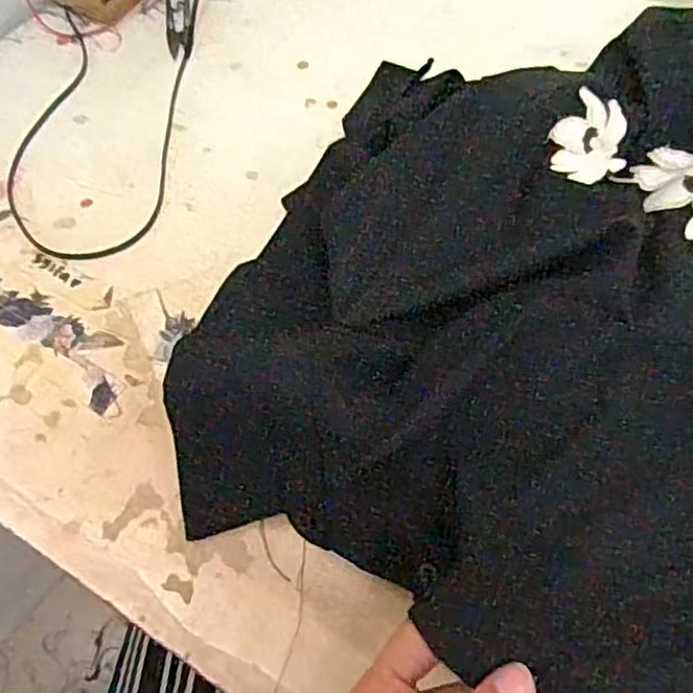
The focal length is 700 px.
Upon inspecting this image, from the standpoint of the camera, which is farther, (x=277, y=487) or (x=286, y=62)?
(x=286, y=62)

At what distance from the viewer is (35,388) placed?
1.447 feet

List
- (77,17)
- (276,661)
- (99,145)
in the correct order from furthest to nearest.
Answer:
(77,17)
(99,145)
(276,661)

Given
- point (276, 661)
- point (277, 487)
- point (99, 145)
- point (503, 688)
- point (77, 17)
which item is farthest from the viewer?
point (77, 17)

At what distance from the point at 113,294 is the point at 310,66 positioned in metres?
0.268

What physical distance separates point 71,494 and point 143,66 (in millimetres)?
375

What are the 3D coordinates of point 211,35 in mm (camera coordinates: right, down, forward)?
(-119, -275, 622)

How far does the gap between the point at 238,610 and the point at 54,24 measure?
1.764ft

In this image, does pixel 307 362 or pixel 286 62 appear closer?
pixel 307 362

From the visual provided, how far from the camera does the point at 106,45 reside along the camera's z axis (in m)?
0.612

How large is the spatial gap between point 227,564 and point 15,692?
0.860 metres

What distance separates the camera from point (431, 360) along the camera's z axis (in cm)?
40.1

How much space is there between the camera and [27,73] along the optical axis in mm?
596

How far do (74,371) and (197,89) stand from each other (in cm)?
27.2

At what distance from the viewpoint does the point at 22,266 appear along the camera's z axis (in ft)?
1.619

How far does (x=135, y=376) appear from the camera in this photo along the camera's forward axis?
0.443 m

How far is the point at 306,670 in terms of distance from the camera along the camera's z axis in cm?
34.6

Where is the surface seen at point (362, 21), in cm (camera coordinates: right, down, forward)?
(1.4, -28.8, 62.3)

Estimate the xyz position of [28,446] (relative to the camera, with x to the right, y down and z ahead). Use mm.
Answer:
(-192, 61, 422)

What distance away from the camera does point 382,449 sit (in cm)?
39.3

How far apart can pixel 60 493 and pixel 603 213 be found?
34.9 centimetres

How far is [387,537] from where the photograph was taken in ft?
1.245

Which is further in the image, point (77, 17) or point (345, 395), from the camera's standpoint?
point (77, 17)
